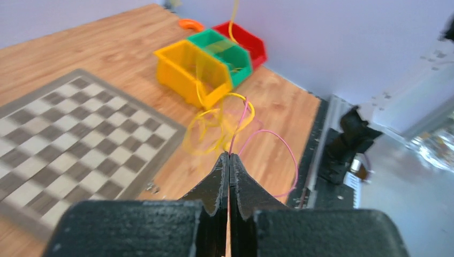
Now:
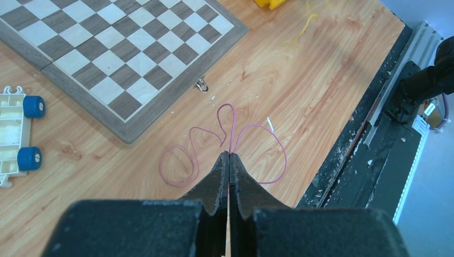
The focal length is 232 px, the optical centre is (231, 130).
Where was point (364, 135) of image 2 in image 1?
[306, 201]
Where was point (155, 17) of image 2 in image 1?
[105, 137]
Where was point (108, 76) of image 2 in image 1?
[60, 200]
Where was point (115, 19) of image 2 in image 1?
[67, 145]
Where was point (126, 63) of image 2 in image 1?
[78, 184]
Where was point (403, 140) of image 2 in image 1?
[340, 197]
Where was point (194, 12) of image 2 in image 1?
[140, 126]
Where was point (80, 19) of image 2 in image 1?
[33, 153]
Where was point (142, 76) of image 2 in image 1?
[93, 194]
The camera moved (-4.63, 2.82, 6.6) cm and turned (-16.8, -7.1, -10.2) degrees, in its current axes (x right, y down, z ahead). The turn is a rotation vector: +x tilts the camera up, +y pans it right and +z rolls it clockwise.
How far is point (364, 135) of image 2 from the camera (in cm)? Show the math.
Same point in image 1: (306, 201)
Lens distortion: small
With the camera's turn undone = (306, 201) rotated by (16.8, 7.1, 10.2) degrees = (326, 147)
Parallax in x = 326 - 364 = -38 px
Pixels from centre = 326 - 231 = 95 px
Depth = (focal length * move right - pixels from centre * move ahead) / parallax = (232 * (-4.63) - 95 * 6.6) / (-38) = (-1074.16 - 627) / (-38) = -1701.16 / (-38) = 44.8 cm
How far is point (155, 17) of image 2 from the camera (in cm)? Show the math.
Same point in image 1: (105, 137)
Lens distortion: small
With the camera's turn undone = (105, 137) rotated by (16.8, 7.1, 10.2) degrees = (142, 49)
Parallax in y = 49 - 17 = 32 px
Pixels from centre = 49 - 130 = -81 px
Depth = (focal length * move down - pixels from centre * move ahead) / parallax = (232 * 2.82 - (-81) * 6.6) / 32 = (654.24 - (-534.6)) / 32 = 1188.84 / 32 = 37.2 cm
